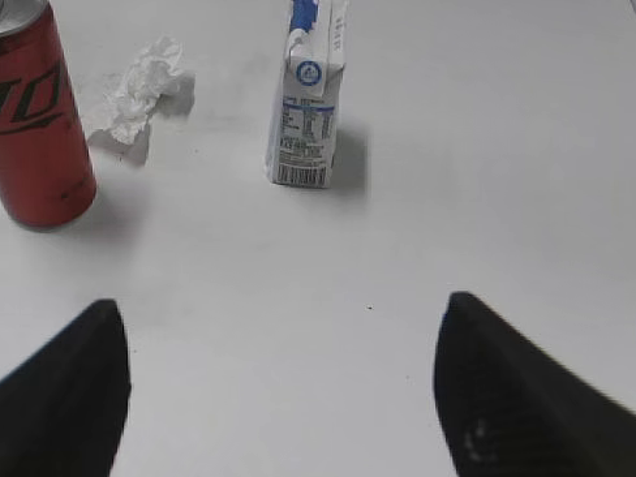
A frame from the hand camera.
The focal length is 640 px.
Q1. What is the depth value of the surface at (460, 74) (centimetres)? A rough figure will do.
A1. 51 centimetres

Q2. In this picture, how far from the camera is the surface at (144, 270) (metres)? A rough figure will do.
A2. 0.37 metres

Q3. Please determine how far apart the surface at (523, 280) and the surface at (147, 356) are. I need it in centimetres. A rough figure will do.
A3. 23 centimetres

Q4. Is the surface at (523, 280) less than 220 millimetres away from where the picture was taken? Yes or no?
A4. no

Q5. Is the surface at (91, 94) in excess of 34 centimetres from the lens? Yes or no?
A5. yes

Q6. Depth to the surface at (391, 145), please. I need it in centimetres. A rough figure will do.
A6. 46 centimetres

